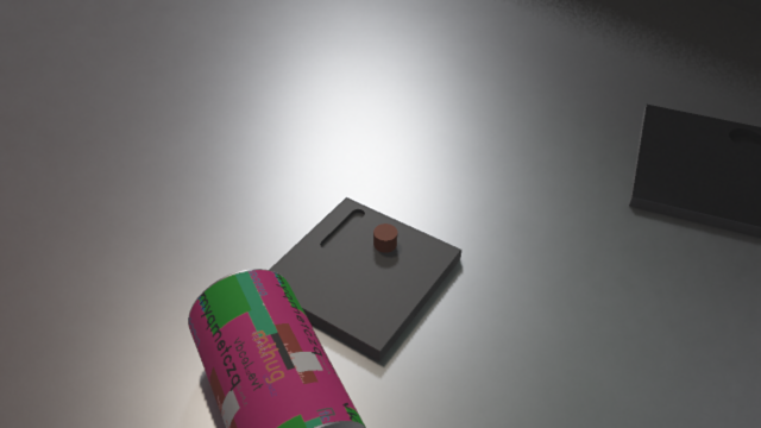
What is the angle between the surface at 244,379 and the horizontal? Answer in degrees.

32°

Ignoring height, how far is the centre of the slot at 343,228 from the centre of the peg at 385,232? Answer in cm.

3.5 centimetres

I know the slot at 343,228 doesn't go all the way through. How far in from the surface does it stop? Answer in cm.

0.4 centimetres

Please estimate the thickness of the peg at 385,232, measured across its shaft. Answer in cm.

1.7 centimetres

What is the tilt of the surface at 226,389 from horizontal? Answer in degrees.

56°

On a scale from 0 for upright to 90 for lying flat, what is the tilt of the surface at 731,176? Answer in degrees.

90°

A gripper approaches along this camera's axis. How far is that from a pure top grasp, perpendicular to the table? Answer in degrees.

47°

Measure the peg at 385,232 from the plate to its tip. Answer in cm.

1.2 centimetres

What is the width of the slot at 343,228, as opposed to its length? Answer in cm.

1.0 centimetres

